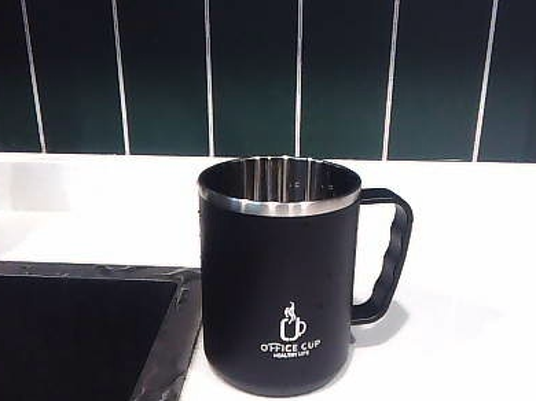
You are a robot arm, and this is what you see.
Imagine showing someone this image flipped left-to-right; which object would they see farther right, the handle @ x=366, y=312 or the black mug? Return JSON.
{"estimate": "the black mug"}
To centre the handle in the photo, should the handle be slid right or left, as seen from the camera? Return JSON.
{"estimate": "left"}
Using screen coordinates where y increases downward, is the dy needed to move a cursor from the handle to the black mug negative or positive? Return JSON.
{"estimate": "negative"}
